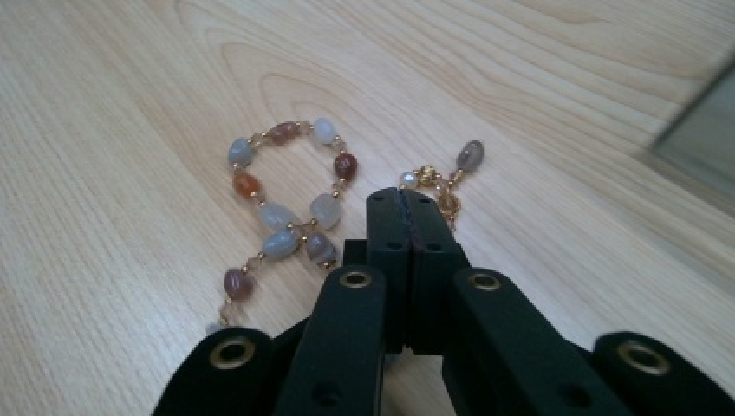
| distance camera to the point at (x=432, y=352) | 8 cm |
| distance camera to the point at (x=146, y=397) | 9 cm |
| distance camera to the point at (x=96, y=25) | 18 cm |
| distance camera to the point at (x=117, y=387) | 10 cm |
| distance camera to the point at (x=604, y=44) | 16 cm |
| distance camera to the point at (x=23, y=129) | 14 cm |
